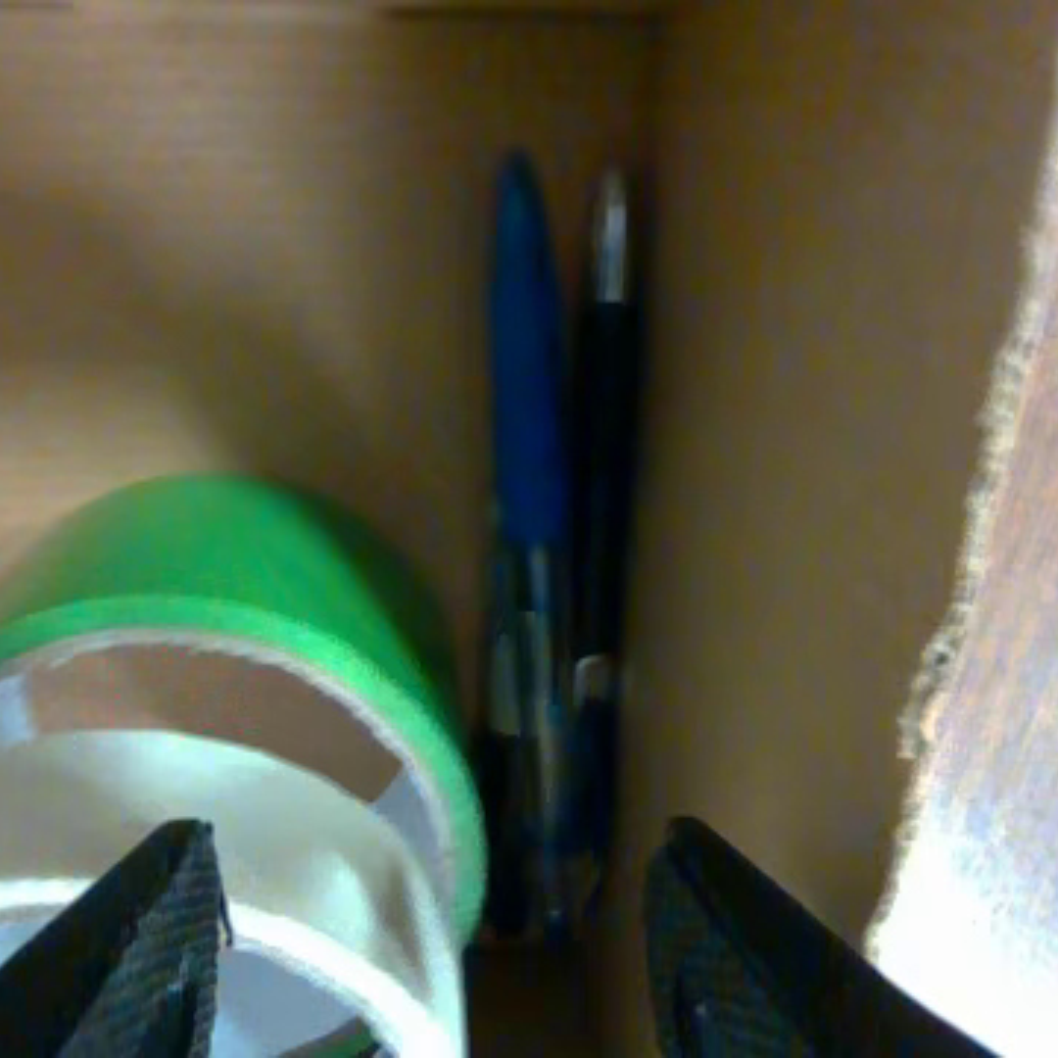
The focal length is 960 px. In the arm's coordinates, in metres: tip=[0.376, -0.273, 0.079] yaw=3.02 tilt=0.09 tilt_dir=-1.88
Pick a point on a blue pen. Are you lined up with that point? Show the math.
Blue pen: pixel (530, 745)
Where the gripper would land: (441, 550)
Gap right in the image: about 0.017 m
Gap up in the image: about -0.036 m
Image right, in the arm's axes = (cos(yaw), sin(yaw)) = (cos(3.02), sin(3.02)) = (-0.993, 0.121)
Image up, in the arm's axes = (-sin(yaw), cos(yaw)) = (-0.121, -0.993)
Move = gap right * image right + gap up * image up = 0.017 * (-0.993, 0.121) + (-0.036) * (-0.121, -0.993) = (-0.013, 0.038) m
Goal = tip + move = (0.376, -0.273) + (-0.013, 0.038) = (0.363, -0.235) m
Length of the move = sqrt((-0.013)^2 + 0.038^2) = 0.040 m
Lined up (within 0.02 m)? 0.040 >= 0.02, so no
